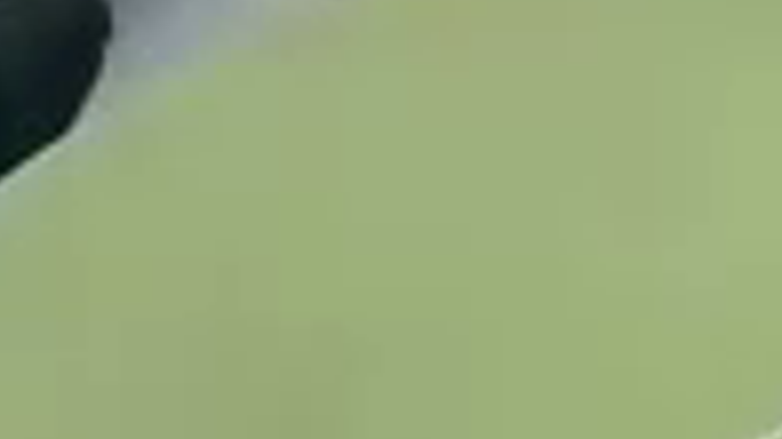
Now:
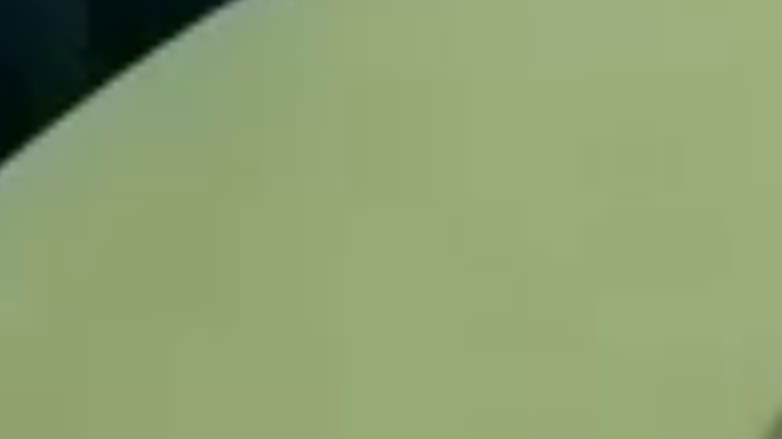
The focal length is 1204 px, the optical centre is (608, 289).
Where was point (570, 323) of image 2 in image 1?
out of view
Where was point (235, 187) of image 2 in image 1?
out of view
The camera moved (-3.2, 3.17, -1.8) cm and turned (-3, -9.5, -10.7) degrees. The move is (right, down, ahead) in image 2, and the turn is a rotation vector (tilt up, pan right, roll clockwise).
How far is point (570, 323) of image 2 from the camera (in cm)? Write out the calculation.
Match in image 1: out of view, so can't triangulate
Depth ≈ 19.0 cm
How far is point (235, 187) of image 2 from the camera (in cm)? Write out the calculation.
Match in image 1: out of view, so can't triangulate
Depth ≈ 21.7 cm
